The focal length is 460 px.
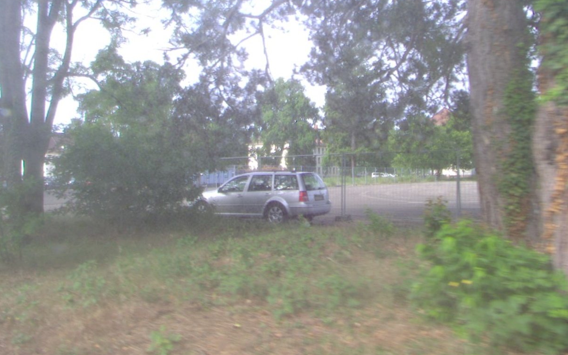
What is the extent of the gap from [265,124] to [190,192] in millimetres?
2559

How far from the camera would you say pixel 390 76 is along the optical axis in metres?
12.5

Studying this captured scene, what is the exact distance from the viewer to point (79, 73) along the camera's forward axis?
36.2ft

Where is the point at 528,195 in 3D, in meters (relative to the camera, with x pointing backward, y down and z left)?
(-4.99, 0.19, -2.68)

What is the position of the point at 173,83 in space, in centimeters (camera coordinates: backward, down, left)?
(-922, -180, 220)

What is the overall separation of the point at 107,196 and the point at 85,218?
104 centimetres

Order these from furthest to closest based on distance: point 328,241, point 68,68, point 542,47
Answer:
point 68,68, point 328,241, point 542,47

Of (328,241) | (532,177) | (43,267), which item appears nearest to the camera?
(532,177)

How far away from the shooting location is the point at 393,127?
12466 millimetres

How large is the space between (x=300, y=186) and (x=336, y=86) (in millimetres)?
2596

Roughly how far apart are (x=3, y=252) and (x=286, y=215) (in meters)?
6.57

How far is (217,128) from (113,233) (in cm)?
325

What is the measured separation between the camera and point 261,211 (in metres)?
12.4

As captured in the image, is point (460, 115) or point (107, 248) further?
point (460, 115)

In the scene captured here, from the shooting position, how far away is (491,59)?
5.51 meters

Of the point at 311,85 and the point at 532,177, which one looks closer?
the point at 532,177

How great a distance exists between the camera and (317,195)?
480 inches

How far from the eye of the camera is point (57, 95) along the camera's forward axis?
10.5 meters

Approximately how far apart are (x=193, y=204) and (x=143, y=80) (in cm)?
312

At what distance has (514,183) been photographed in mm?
5046

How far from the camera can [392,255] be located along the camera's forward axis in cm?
659

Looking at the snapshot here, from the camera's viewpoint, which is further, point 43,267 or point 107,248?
point 107,248

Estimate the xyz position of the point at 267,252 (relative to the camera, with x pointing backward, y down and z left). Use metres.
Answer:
(-6.61, 1.04, 0.23)
